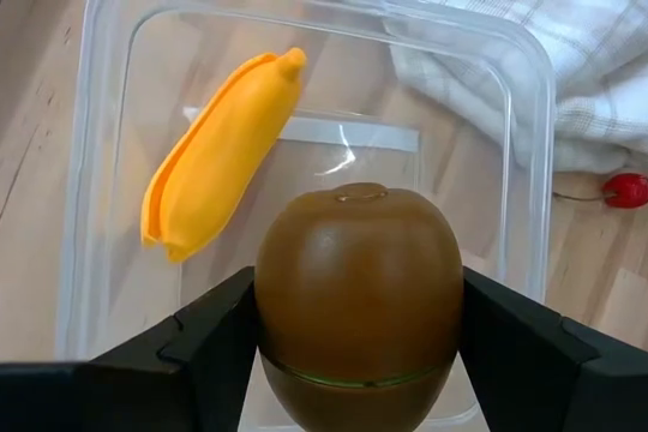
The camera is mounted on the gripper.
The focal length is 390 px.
**Question:** Would pulling the red berry to the left bring it closer to the centre of the photo?
**Answer:** yes

**Question:** To give the yellow toy banana more sideways clearance from the brown ball, which way should the yellow toy banana be slid in the image, right or left?
**Answer:** left

**Question:** Reading this image like a line of Arabic text, which would you reach first, the brown ball or the red berry?
**Answer:** the red berry

**Question:** If a radar at the camera scanned the scene, which of the red berry or the yellow toy banana would give the shorter echo delay?
**Answer:** the yellow toy banana

